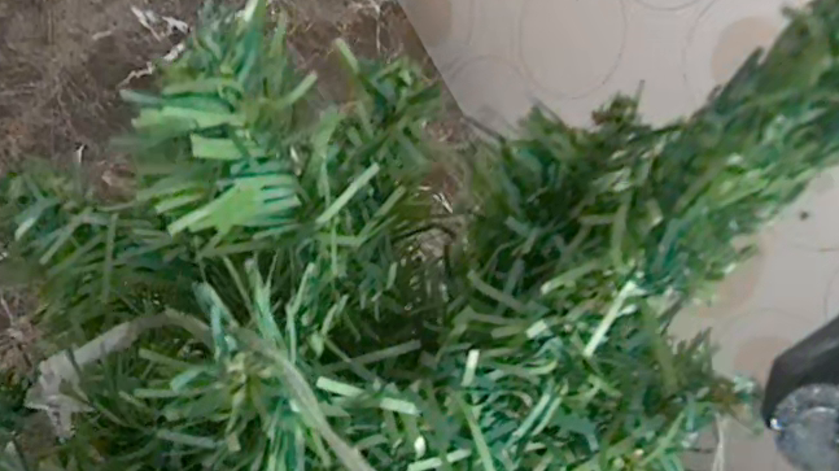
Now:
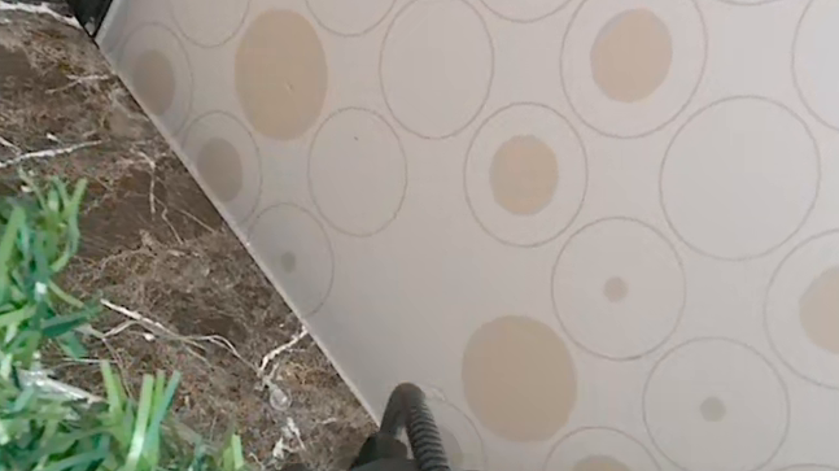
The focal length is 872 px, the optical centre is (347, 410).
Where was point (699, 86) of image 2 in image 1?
out of view
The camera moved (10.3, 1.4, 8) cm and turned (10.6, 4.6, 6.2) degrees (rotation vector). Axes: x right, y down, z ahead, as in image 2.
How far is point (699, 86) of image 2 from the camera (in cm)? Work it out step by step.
In image 1: out of view, so can't triangulate
Depth ≈ 60.7 cm
